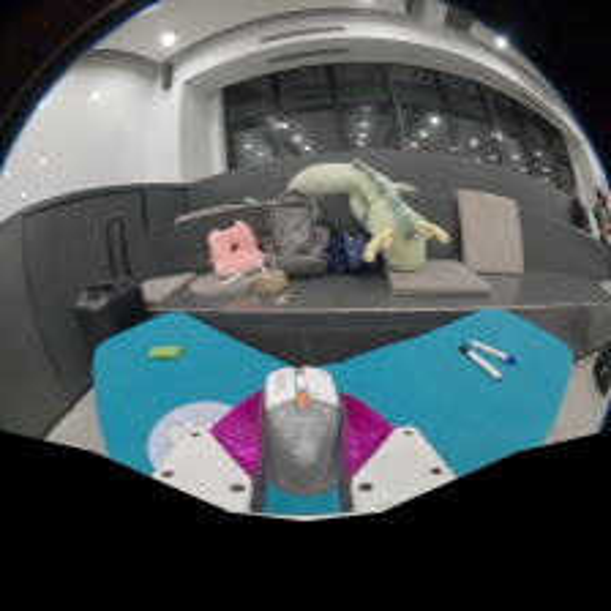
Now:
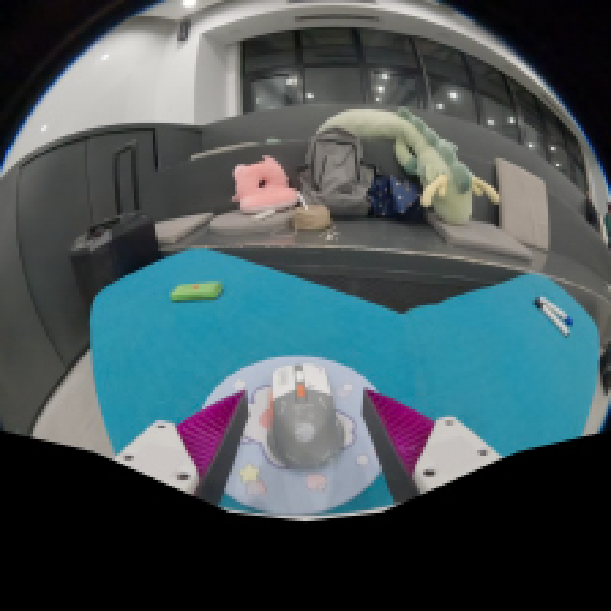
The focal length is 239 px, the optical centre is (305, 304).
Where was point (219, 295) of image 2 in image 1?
[181, 357]
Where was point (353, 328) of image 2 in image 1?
[258, 384]
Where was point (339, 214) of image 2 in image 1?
[299, 273]
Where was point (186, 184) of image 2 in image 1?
[173, 245]
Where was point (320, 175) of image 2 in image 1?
[279, 240]
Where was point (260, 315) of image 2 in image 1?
[202, 372]
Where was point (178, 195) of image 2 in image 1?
[166, 254]
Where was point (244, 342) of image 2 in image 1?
[186, 391]
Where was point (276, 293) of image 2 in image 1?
[219, 355]
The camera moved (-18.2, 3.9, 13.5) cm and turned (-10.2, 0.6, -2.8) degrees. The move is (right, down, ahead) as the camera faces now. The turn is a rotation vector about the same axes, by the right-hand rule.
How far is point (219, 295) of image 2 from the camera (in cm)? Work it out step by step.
In image 1: (181, 357)
Lens distortion: too large to triangulate
Estimated depth ≈ 46.8 cm
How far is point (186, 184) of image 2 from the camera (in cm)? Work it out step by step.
In image 1: (173, 245)
Lens distortion: too large to triangulate
Estimated depth ≈ 125.6 cm
